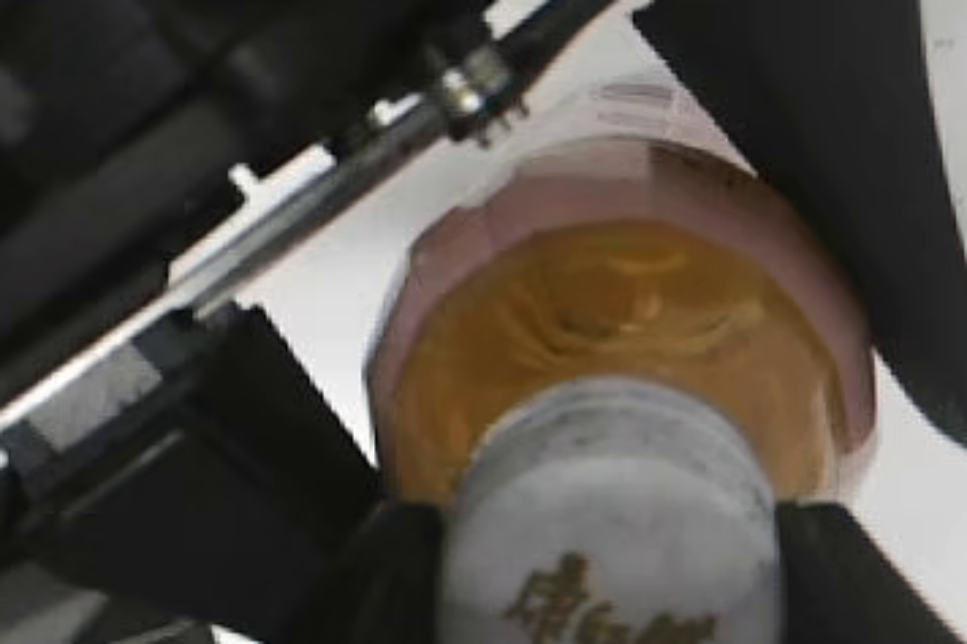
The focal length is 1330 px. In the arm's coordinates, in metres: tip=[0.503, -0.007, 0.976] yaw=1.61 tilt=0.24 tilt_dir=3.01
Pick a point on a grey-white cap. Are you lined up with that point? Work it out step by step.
Grey-white cap: at (609, 585)
Spot straight below the gripper: (613, 611)
Offset right in the picture ≈ -0.001 m
Offset up in the picture ≈ 0.007 m
Picture right, in the arm's axes = (cos(yaw), sin(yaw)) = (cos(1.61), sin(1.61)) = (-0.039, 0.999)
Picture up, in the arm's axes = (-sin(yaw), cos(yaw)) = (-0.999, -0.039)
Move = offset right · picture right + offset up · picture up = -0.001 · (-0.039, 0.999) + 0.007 · (-0.999, -0.039) = (-0.007, -0.001) m
New position = tip + move = (0.503, -0.007) + (-0.007, -0.001) = (0.496, -0.008) m
Length of the move = √((-0.007)² + (-0.001)²) = 0.007 m
Lined up (within 0.02 m)? 0.007 < 0.02, so yes
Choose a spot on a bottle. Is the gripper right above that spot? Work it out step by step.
Bottle: at (623, 354)
Spot straight below the gripper: (613, 611)
Offset right in the picture ≈ 0.003 m
Offset up in the picture ≈ 0.019 m
Picture right, in the arm's axes = (cos(yaw), sin(yaw)) = (cos(1.61), sin(1.61)) = (-0.039, 0.999)
Picture up, in the arm's axes = (-sin(yaw), cos(yaw)) = (-0.999, -0.039)
Move = offset right · picture right + offset up · picture up = 0.003 · (-0.039, 0.999) + 0.019 · (-0.999, -0.039) = (-0.019, 0.002) m
New position = tip + move = (0.503, -0.007) + (-0.019, 0.002) = (0.484, -0.005) m
Length of the move = √((-0.019)² + 0.002²) = 0.019 m
Lined up (within 0.02 m)? 0.019 < 0.02, so yes
